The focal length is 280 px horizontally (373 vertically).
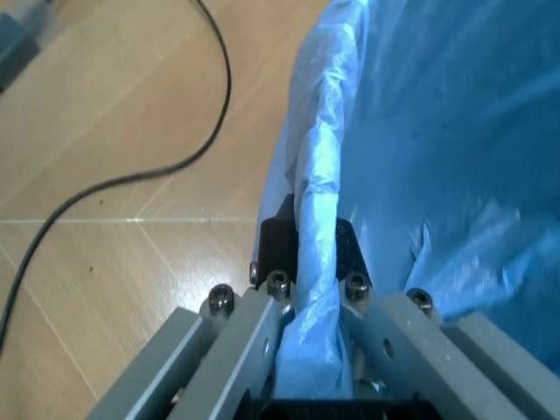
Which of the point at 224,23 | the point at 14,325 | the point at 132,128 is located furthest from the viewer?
the point at 224,23

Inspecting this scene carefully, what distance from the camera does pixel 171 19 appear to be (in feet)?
1.65

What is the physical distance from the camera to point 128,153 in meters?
0.43

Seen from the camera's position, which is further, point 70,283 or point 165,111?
point 165,111

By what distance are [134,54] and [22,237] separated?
265 millimetres

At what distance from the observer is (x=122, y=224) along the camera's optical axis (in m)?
0.41

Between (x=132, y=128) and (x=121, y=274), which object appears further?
(x=132, y=128)

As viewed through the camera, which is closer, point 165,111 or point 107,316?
point 107,316

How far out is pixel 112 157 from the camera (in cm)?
42.8

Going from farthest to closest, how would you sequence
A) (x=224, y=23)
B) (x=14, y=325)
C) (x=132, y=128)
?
(x=224, y=23), (x=132, y=128), (x=14, y=325)

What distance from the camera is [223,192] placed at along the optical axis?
43.2cm

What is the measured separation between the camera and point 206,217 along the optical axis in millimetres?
420

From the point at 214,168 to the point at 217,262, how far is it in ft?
0.36

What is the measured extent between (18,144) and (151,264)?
0.25 meters

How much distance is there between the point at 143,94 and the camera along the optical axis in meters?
0.46

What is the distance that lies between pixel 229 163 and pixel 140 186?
13.4cm

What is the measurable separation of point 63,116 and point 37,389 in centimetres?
29.1

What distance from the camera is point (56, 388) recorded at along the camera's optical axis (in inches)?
13.63

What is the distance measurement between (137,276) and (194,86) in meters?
0.24

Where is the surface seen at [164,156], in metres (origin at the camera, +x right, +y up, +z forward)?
(-0.178, 0.062, 0.436)

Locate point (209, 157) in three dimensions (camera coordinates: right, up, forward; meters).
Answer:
(-0.109, 0.061, 0.444)

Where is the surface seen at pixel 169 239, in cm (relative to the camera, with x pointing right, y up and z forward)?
(-15.8, -3.2, 40.7)

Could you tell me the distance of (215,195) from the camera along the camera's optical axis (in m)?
0.43
